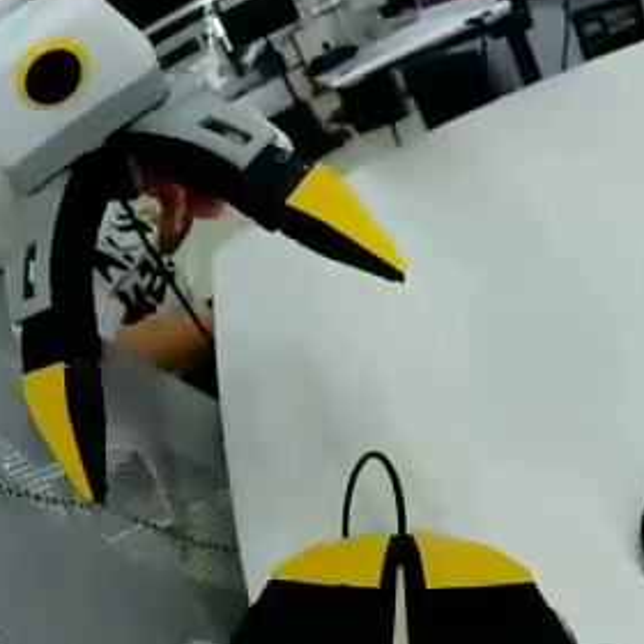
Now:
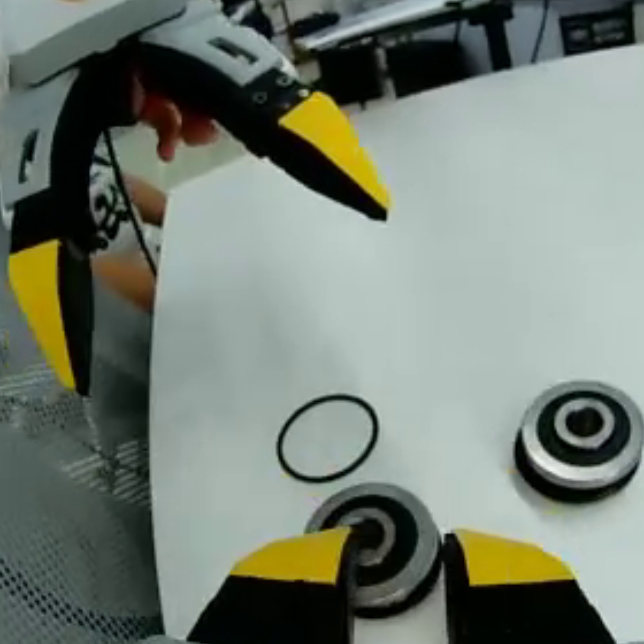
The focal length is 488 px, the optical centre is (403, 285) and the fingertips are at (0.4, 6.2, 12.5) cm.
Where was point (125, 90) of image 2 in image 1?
[125, 176]
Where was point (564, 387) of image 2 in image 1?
out of view
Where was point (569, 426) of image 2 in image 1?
out of view
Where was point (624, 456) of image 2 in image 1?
out of view
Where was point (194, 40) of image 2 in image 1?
[184, 123]
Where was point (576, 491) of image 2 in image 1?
out of view
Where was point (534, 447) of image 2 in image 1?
out of view
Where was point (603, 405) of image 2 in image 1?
out of view
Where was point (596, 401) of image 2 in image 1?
out of view
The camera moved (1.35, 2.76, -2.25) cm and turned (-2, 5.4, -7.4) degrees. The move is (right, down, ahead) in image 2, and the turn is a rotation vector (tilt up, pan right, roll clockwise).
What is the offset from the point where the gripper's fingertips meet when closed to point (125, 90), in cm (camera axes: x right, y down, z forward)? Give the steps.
Match in image 1: (125, 176)
Lens distortion: too large to triangulate
Depth ≈ 18.7 cm
Right of the camera ≈ -12.9 cm
Down from the camera ≈ -9.0 cm
From the fingertips = (right, down, depth) - fingertips = (-12.9, -9.0, 18.7) - (0.4, 6.2, 12.5) = (-13.3, -15.2, 6.2) cm
Would closing now pinch that exact spot? no
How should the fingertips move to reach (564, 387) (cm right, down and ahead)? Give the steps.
Match in image 1: out of view, so can't triangulate
Depth ≈ 16.5 cm
Right of the camera ≈ 5.7 cm
Down from the camera ≈ 3.6 cm
From the fingertips = (right, down, depth) - fingertips = (5.7, 3.6, 16.5) - (0.4, 6.2, 12.5) = (5.3, -2.6, 4.0) cm
Would closing now pinch that exact spot? no
